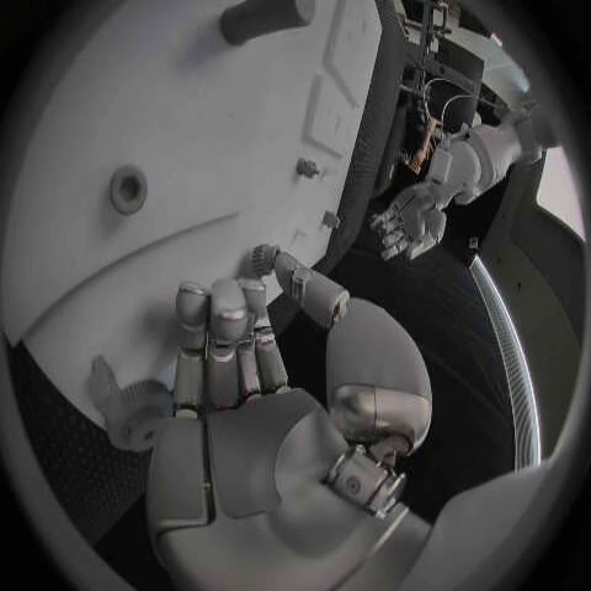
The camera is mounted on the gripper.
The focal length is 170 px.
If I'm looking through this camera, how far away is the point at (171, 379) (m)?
approx. 0.117 meters
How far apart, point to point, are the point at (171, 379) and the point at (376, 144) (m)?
approx. 0.571 meters
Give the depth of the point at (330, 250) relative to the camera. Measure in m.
approx. 0.389 meters
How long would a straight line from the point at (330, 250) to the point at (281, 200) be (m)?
approx. 0.266 meters
